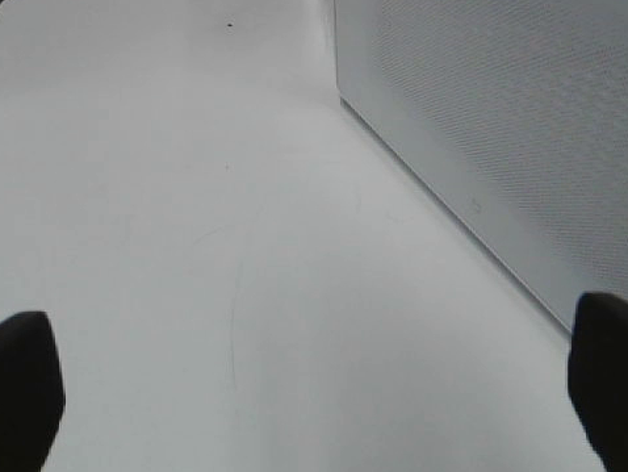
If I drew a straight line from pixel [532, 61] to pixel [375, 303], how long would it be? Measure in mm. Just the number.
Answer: 177
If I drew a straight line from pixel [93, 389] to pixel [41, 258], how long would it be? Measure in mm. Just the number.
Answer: 118
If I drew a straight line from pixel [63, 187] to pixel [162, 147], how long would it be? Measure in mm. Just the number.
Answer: 81
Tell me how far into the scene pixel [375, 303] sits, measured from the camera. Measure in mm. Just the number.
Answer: 417
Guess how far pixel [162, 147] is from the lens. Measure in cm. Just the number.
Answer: 52.4
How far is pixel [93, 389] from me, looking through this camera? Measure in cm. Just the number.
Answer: 39.3
